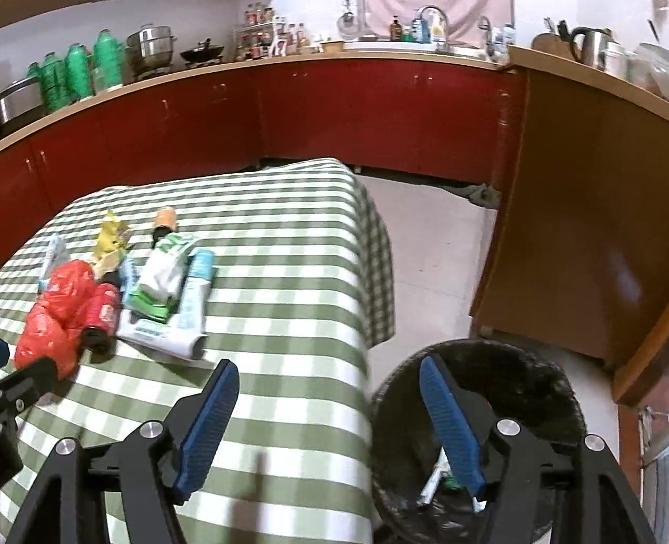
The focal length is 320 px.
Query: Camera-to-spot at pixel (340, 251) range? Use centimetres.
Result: 26.1 centimetres
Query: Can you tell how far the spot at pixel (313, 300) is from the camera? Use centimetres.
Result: 21.4 centimetres
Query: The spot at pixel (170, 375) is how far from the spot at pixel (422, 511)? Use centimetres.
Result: 24.6 centimetres
